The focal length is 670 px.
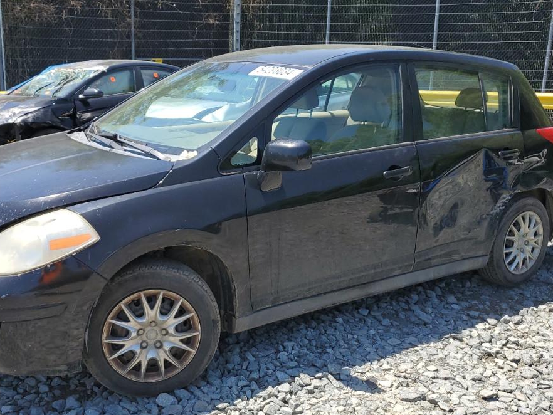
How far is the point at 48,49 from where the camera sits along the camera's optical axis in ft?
43.7

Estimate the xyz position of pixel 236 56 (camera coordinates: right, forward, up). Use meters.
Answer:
(-0.28, 4.75, 1.07)

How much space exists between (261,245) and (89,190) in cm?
101

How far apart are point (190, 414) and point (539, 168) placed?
3.37m

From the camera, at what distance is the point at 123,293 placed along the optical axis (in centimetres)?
333

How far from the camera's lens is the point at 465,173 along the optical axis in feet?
15.7

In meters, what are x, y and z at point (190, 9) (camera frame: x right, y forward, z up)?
(-2.03, 15.68, 4.64)

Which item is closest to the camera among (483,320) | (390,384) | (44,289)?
(44,289)

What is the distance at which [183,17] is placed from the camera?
15546 mm

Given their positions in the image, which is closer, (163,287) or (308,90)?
(163,287)

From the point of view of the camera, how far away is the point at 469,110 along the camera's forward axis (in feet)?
16.3

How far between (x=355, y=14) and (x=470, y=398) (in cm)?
1263

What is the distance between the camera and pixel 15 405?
3426mm

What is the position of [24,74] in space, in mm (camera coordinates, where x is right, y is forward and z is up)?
(-5010, 13019, 2636)

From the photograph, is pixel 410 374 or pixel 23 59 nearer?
pixel 410 374

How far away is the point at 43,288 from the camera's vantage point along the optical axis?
10.2 feet

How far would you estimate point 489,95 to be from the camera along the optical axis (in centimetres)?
509

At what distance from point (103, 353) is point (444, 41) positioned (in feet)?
42.0

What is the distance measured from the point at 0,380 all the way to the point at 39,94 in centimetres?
647

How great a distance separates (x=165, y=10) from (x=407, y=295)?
11.8 meters

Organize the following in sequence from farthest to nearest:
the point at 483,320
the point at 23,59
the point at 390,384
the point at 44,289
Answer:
the point at 23,59 → the point at 483,320 → the point at 390,384 → the point at 44,289

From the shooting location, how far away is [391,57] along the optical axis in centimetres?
453
